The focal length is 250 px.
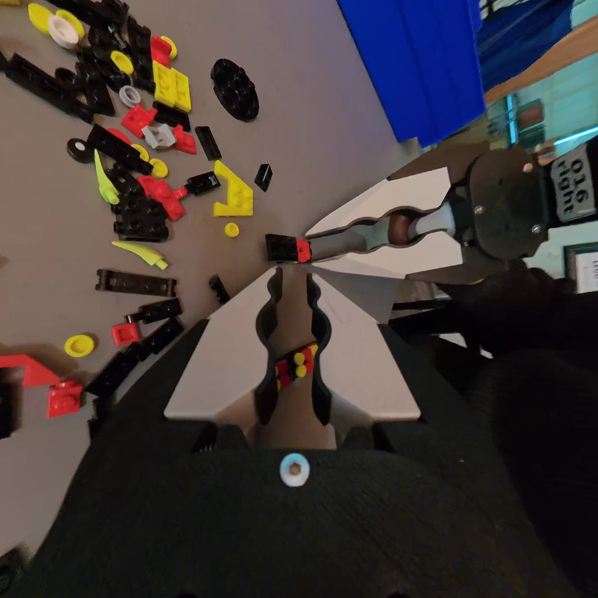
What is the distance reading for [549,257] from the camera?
7.356ft

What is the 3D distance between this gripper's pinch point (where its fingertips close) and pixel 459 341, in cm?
46.9

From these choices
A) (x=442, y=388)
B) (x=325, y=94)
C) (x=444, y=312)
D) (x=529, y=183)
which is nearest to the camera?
(x=442, y=388)

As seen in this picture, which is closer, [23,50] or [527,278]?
[23,50]

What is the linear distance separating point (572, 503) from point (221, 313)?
241 millimetres

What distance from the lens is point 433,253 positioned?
0.170 meters

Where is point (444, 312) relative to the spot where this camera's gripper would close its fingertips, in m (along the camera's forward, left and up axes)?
(0.278, -0.249, -0.037)

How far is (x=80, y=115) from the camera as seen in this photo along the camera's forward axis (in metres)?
0.094

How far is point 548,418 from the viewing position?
193mm

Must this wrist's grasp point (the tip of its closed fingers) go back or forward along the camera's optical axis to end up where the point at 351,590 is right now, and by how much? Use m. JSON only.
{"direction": "back", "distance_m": 0.116}

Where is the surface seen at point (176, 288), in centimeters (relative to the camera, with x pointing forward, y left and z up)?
(11.9, 5.8, 0.5)

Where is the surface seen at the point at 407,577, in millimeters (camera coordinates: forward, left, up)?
(38, -17, -42)

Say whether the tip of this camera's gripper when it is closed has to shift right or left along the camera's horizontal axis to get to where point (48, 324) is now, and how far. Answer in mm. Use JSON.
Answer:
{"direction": "left", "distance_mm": 87}

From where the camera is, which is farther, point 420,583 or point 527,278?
point 527,278

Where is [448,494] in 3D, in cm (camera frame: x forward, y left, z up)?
(4.7, -2.8, -3.7)

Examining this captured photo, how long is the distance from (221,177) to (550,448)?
288mm

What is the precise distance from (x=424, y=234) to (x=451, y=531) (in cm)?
16.4

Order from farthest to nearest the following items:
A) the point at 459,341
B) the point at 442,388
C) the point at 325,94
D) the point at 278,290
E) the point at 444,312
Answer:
the point at 459,341 > the point at 444,312 > the point at 325,94 > the point at 278,290 > the point at 442,388

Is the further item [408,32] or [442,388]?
[408,32]

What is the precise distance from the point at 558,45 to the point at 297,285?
2.865 metres

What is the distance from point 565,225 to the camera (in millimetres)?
159

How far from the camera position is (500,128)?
395.2cm

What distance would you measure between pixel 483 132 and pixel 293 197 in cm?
479.1

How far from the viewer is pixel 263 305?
0.342 ft

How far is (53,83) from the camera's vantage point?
0.087 m

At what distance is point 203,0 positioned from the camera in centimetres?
14.1

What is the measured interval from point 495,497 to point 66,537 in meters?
0.080
